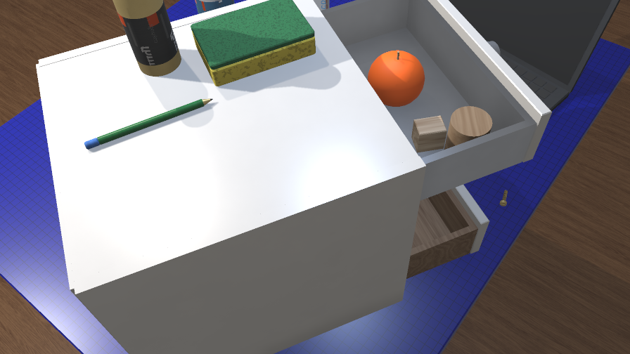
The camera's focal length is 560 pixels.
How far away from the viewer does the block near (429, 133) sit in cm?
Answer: 59.3 cm
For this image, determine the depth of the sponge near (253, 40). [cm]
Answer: 56.5 cm
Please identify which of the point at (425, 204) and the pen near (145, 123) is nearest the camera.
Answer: The pen near (145, 123)
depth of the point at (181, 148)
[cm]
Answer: 52.3 cm
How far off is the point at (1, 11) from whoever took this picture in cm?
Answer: 240.9 cm
